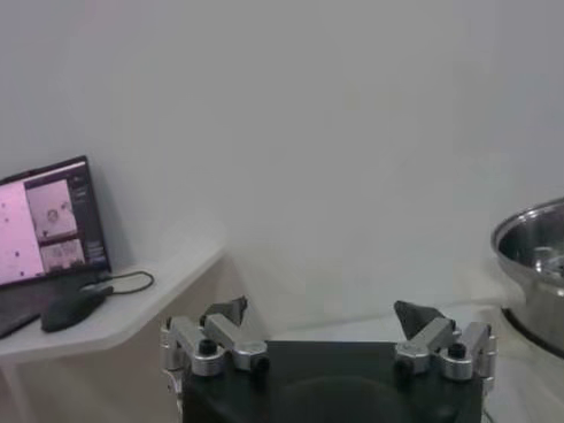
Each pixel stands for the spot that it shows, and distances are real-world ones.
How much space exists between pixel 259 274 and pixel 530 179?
54.6 cm

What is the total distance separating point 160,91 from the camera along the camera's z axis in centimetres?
79.5

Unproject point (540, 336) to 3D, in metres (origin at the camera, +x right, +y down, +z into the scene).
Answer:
(0.226, 0.109, 0.313)

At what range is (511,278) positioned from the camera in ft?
1.14

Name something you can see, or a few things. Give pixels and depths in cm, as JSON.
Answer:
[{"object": "side table", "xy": [76, 328], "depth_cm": 53.9}, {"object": "laptop", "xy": [37, 225], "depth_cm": 87.4}]

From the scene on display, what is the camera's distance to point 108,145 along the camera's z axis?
2.768ft

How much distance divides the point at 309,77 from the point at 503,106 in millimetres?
350

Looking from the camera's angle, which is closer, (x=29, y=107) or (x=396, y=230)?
(x=396, y=230)

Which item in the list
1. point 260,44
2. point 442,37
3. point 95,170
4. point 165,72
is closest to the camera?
point 442,37

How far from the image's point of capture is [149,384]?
0.90 meters

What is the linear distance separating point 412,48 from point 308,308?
1.756 feet

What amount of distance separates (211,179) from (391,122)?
374mm

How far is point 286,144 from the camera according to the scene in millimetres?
745

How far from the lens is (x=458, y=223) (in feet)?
2.25

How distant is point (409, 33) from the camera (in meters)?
0.66

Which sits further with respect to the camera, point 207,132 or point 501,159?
point 207,132

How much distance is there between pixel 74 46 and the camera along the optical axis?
828 mm

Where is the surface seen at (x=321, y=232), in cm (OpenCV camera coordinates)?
(7.9, 4.3, 75.5)
